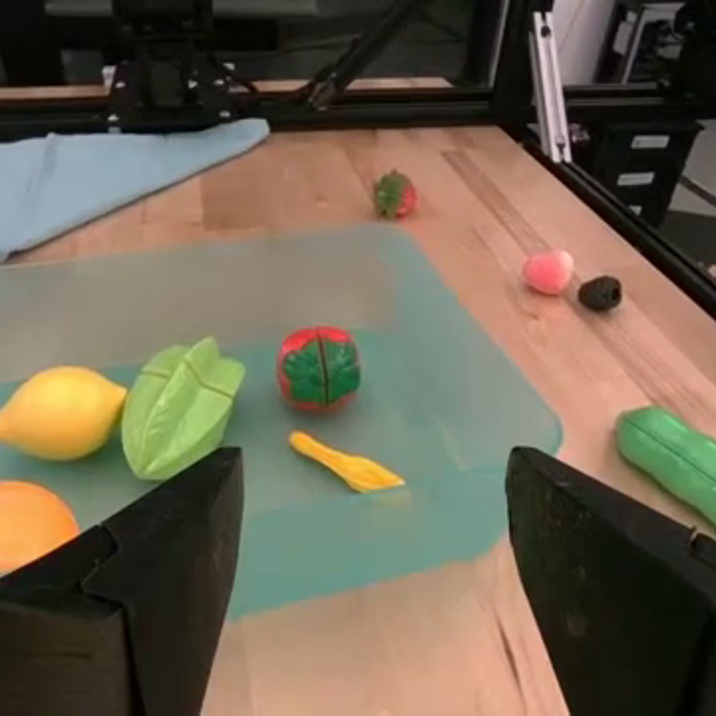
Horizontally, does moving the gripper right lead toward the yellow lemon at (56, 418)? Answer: Nope.
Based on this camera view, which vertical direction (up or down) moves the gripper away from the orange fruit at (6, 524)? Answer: Up.
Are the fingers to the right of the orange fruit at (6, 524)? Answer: Yep.
